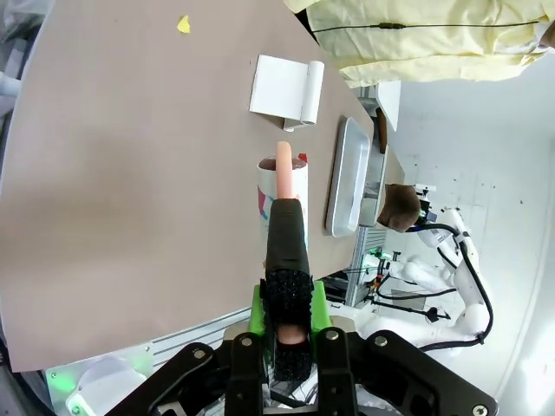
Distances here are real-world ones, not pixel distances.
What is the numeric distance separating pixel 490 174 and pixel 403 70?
3244 millimetres

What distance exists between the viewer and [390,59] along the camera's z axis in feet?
2.40

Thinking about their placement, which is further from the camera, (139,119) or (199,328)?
(199,328)

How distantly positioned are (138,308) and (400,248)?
3499 mm

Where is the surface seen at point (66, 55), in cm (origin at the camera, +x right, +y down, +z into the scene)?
(-20.6, -15.9, 21.5)

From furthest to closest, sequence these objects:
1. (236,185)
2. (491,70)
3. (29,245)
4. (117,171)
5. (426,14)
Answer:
(491,70)
(426,14)
(236,185)
(117,171)
(29,245)

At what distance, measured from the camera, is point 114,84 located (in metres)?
0.27

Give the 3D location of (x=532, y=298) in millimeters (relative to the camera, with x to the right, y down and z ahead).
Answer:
(2979, 893, 2835)

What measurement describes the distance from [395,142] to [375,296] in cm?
222.5

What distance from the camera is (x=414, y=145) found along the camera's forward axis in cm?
374.4

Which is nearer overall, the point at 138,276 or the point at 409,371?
the point at 409,371

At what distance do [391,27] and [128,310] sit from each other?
79.8 cm

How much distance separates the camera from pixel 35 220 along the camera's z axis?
228 millimetres

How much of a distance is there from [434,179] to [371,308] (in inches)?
77.99

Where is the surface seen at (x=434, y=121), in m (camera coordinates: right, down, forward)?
(1.926, -1.313, 3.564)

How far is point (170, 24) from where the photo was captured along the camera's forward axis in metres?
0.31

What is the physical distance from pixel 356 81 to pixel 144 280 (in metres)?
0.84

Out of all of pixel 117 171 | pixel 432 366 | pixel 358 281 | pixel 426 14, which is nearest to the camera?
pixel 432 366

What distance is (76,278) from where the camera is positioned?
0.28 meters

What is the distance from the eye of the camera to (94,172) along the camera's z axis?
27.8 cm

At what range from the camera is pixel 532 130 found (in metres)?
2.74

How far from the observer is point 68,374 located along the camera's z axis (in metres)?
0.40

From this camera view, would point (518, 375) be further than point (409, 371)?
Yes
